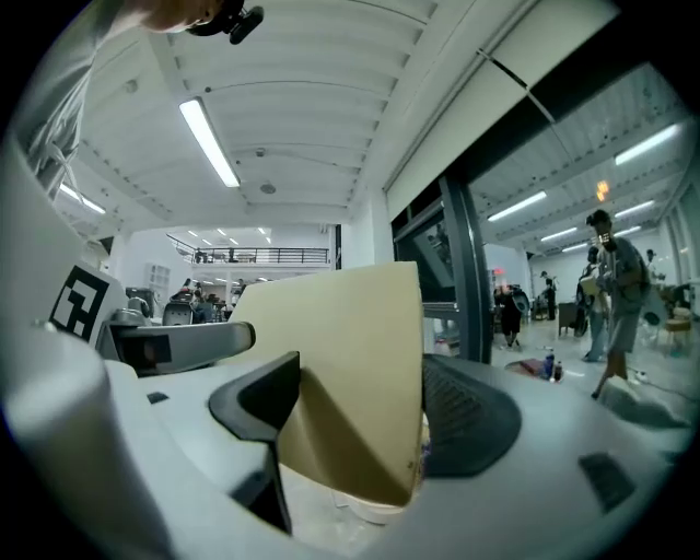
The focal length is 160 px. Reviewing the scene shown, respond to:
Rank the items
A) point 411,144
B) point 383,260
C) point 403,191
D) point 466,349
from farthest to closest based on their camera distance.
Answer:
1. point 383,260
2. point 403,191
3. point 411,144
4. point 466,349

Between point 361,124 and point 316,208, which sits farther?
point 316,208

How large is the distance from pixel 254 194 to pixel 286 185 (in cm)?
59.8

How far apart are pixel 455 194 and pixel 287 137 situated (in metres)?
1.711

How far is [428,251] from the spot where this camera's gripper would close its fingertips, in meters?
1.430

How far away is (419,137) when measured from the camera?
1.121 metres

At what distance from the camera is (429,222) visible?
4.252 ft

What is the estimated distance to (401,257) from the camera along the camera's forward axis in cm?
180.1

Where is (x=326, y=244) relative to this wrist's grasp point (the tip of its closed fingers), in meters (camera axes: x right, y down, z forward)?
(-1.431, -1.599, 7.751)

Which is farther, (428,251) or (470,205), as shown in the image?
(428,251)

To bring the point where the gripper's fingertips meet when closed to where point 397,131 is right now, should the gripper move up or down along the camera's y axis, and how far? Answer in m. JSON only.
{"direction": "up", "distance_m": 1.304}

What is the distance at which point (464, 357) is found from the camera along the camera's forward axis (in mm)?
861

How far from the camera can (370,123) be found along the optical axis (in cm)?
127.6

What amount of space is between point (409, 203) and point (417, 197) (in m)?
0.186

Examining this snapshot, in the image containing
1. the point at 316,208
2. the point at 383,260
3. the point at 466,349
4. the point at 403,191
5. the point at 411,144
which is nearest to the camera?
the point at 466,349

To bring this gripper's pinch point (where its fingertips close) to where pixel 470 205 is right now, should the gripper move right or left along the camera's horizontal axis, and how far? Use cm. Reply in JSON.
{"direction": "right", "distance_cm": 85.7}

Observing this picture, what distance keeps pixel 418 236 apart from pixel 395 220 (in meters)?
0.538

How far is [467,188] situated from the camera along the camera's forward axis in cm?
104.9

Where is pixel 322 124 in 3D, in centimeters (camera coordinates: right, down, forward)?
(-33.3, -148.9, 125.7)

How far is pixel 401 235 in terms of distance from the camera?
1695 millimetres

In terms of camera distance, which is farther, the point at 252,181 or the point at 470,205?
the point at 252,181

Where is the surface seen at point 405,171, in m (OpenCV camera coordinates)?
(0.492, -1.055, 1.458)

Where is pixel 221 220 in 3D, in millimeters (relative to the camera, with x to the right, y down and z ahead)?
(-2462, -1022, 2442)

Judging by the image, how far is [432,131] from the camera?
0.988 m

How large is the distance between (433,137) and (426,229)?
76.8 cm

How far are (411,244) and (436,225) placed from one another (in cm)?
40.3

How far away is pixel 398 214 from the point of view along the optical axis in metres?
1.665
